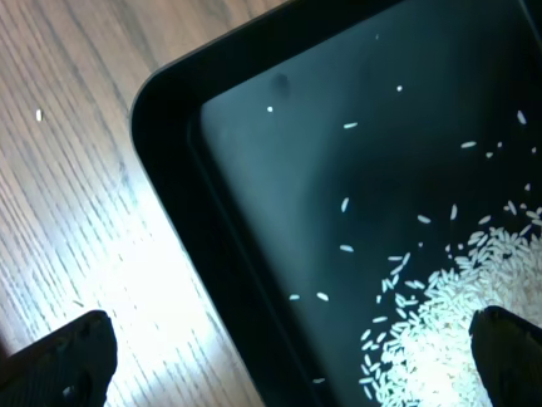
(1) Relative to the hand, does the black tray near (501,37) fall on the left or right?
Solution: right
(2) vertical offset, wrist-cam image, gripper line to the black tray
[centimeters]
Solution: 5.3 centimetres up
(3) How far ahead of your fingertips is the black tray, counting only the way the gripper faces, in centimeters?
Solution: ~12.2 centimetres
